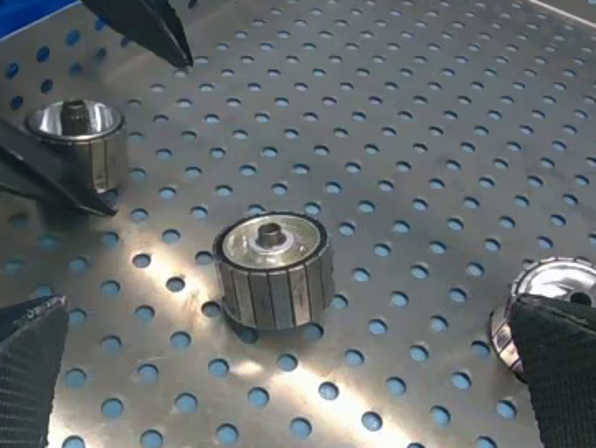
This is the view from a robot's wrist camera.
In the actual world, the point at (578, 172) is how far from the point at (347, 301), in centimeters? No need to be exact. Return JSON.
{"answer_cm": 14}
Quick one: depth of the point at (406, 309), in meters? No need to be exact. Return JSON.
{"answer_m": 0.24}
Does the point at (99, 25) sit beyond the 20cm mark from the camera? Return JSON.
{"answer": true}
